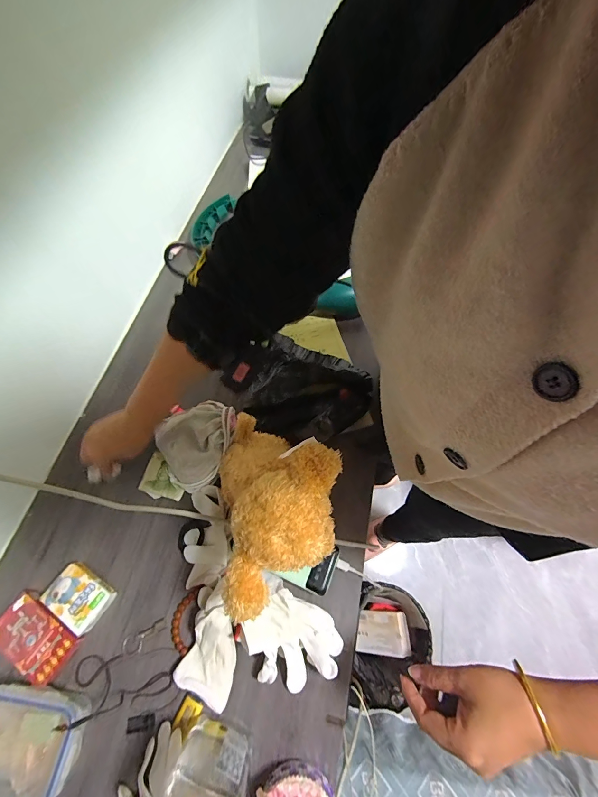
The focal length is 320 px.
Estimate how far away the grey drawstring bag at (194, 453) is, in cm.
49.6
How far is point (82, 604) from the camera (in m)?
0.418
